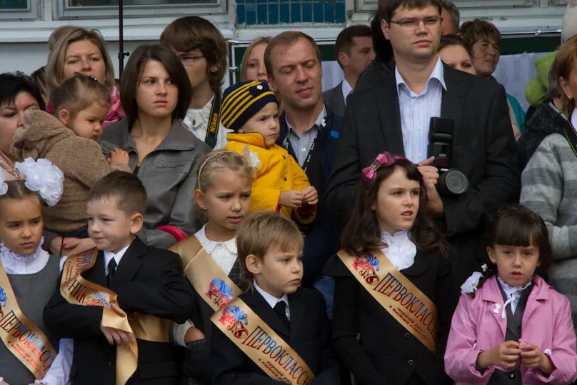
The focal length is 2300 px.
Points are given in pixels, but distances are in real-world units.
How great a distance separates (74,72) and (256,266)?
391 centimetres

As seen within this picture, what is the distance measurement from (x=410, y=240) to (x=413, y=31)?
4.00 ft

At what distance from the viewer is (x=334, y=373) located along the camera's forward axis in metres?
9.16

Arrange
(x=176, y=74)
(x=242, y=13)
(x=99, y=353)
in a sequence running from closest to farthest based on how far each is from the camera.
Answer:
(x=99, y=353), (x=176, y=74), (x=242, y=13)

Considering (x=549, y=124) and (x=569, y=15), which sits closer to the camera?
(x=549, y=124)

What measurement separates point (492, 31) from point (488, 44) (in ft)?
0.55

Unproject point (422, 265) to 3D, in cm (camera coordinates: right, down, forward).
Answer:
(55, 30, 949)

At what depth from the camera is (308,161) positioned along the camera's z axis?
444 inches

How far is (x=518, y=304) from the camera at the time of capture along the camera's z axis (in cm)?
931

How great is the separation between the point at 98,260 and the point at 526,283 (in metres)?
1.79

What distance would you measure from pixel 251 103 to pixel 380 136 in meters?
0.86

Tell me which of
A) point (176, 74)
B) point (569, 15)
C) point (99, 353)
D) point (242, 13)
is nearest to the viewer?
point (99, 353)

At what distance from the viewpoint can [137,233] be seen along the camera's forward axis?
10076 mm

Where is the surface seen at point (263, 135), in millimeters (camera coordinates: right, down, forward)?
(-115, -267, 10771)

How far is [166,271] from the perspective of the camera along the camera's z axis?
31.3ft

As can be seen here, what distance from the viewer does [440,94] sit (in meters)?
10.4

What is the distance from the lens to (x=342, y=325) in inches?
371

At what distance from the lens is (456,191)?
971 cm

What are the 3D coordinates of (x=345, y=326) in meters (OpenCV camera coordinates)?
(0.23, 0.55, 9.42)

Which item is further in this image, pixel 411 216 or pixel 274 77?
pixel 274 77

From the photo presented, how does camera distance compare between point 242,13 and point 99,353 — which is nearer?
point 99,353

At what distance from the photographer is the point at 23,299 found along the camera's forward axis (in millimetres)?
9731

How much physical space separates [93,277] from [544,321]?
1.89 m
